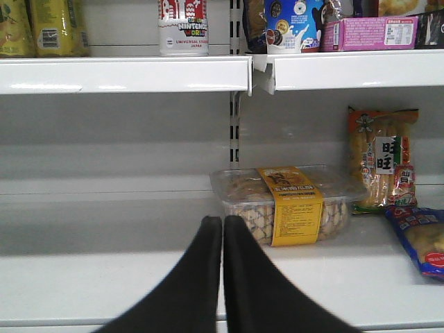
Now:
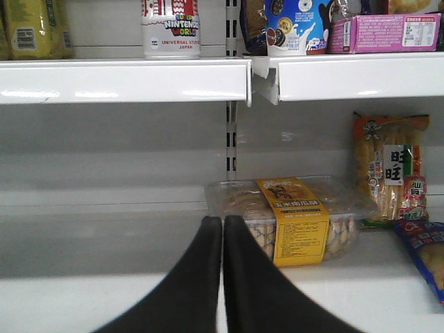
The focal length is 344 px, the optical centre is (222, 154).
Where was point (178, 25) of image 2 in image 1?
[190, 27]
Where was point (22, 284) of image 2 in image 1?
[46, 260]
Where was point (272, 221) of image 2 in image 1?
[271, 203]
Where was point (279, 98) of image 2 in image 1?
[275, 88]
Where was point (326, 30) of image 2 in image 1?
[319, 30]
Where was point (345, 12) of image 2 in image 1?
[339, 14]
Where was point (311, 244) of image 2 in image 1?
[306, 224]
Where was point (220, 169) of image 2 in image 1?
[224, 160]
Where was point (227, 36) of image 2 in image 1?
[231, 36]
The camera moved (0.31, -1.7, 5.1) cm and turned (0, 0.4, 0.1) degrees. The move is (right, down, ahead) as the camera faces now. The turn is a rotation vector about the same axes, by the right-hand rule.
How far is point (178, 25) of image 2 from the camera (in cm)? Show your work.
Same point in image 1: (190, 27)
Lens distortion: small
With the camera's turn undone = (190, 27) rotated by (0, -0.4, -0.1) degrees = (187, 27)
Parallax in x = 187 - 178 = 9 px, too small to triangulate
Depth by eye ~ 31.3 cm
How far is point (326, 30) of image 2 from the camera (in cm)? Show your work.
Same point in image 1: (319, 30)
Lens distortion: small
With the camera's turn undone = (319, 30) rotated by (0, -0.4, -0.1) degrees = (316, 30)
Parallax in x = 316 - 326 = -10 px
Pixels from centre = 316 - 222 = 94 px
Depth = (focal length * move right - pixels from centre * move ahead) / parallax = (344 * 0.31 - 94 * 5.1) / (-10) = (106.64 - 479.4) / (-10) = -372.76 / (-10) = 37.3 cm
